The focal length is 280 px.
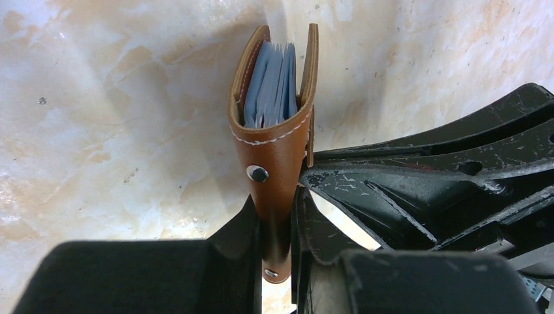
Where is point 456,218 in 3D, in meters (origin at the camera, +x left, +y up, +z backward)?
(-0.089, -0.032, -0.143)

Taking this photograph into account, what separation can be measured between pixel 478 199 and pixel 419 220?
0.029 meters

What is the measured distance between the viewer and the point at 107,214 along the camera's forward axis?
133 mm

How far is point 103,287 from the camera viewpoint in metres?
0.031

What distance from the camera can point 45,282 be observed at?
31 mm

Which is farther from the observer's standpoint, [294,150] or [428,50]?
[428,50]

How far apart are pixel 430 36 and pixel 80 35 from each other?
0.216 m

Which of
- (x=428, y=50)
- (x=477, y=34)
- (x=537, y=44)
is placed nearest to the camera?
(x=428, y=50)

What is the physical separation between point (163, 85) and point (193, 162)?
4.2cm

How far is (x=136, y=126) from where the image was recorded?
12.4 centimetres

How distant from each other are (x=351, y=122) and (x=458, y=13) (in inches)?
4.82

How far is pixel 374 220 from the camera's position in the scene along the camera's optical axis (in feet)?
0.531

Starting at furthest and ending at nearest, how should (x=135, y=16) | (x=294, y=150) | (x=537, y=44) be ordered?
(x=537, y=44)
(x=135, y=16)
(x=294, y=150)

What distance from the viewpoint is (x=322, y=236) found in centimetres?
8.5

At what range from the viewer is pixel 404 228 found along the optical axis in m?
0.160

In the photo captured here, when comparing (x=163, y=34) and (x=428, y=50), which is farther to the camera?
(x=428, y=50)

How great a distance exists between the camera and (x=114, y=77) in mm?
112

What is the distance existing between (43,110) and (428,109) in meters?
0.262

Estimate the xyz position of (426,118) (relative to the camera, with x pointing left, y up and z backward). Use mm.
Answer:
(-129, 35, -251)

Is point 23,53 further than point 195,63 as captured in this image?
No

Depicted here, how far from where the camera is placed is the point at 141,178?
5.32 inches

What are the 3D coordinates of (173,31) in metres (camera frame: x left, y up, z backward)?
(0.045, 0.052, -0.116)
